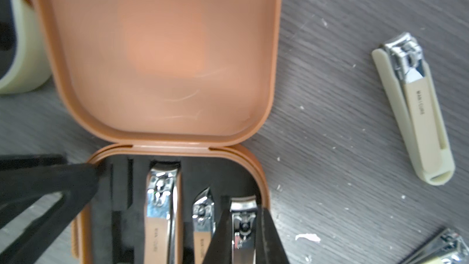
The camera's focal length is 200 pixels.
Prompt: Relative to the brown case located at x=157, y=7, is steering to the left a move away from or toward it?
Response: toward

Prompt: Suppose the photo fades out column by column, beginning on the left. Is the brown case located at x=157, y=7 gone before the middle of the picture?
Response: yes

